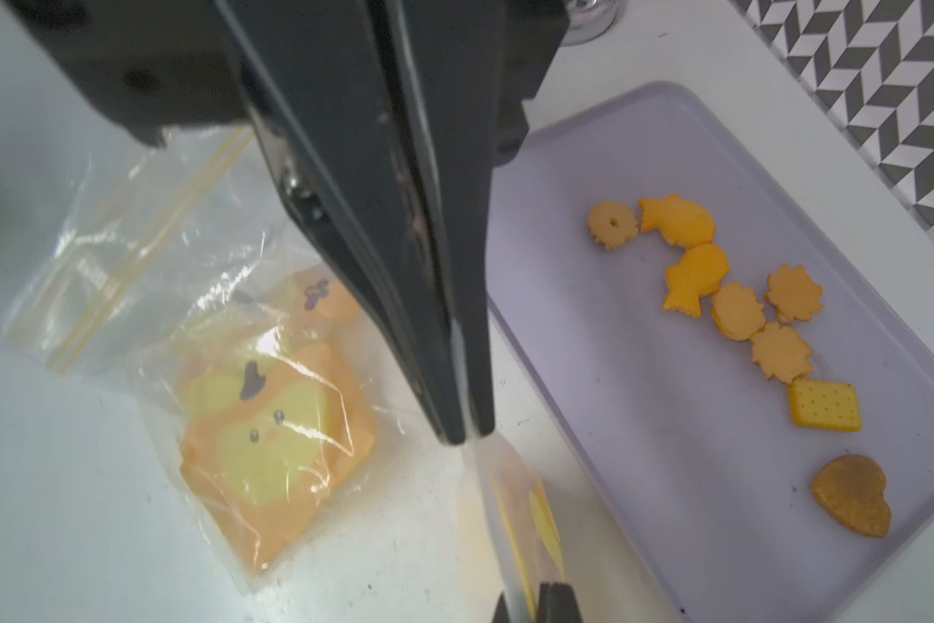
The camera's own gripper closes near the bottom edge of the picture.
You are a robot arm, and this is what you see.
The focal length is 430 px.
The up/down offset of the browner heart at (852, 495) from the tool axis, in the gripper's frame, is 10.9 cm down.
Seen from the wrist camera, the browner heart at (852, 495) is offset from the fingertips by 22.1 cm to the right.
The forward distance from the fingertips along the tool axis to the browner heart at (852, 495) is 15.4 cm.
